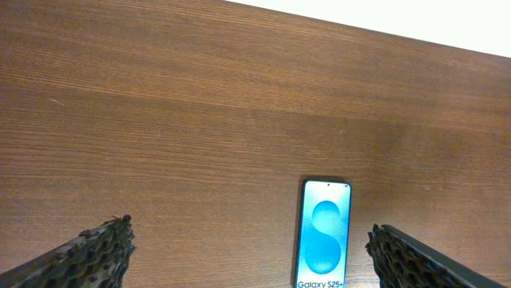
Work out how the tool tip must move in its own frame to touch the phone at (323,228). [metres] It's 0.096m to the right, 0.197m down and 0.208m forward.
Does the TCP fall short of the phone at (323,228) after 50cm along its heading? No.
